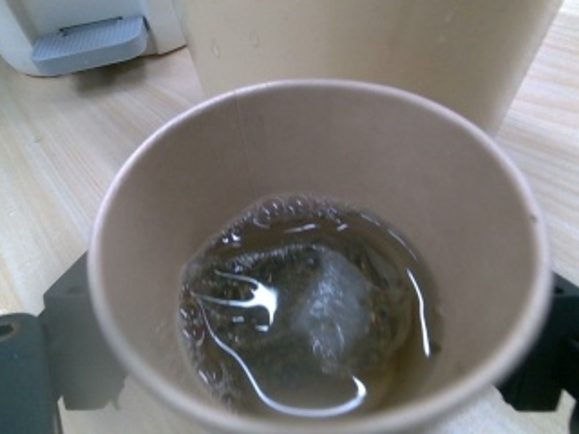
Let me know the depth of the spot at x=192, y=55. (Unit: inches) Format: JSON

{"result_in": 6.2}

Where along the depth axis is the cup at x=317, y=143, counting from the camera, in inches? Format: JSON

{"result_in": 3.3}

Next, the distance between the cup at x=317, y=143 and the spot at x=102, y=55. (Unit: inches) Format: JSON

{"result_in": 7.7}

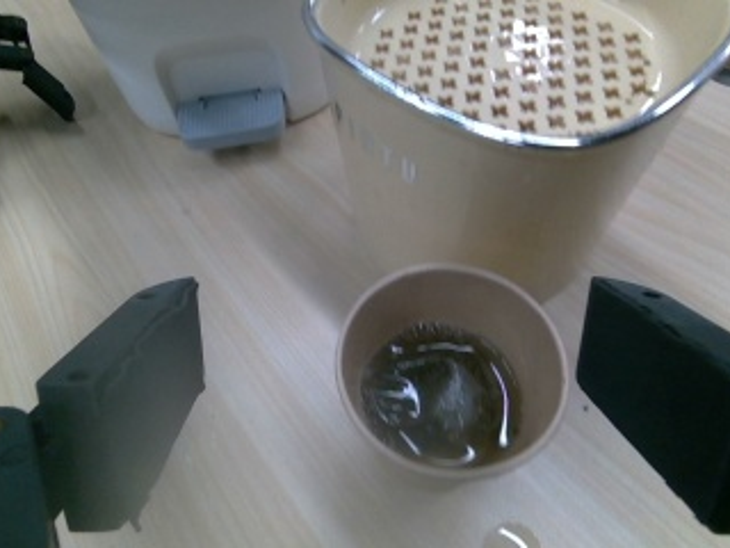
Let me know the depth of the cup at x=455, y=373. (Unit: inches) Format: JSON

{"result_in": 7.7}

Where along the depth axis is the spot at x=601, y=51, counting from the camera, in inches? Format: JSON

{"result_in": 8.3}

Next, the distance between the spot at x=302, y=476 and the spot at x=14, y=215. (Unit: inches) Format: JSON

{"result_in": 10.1}

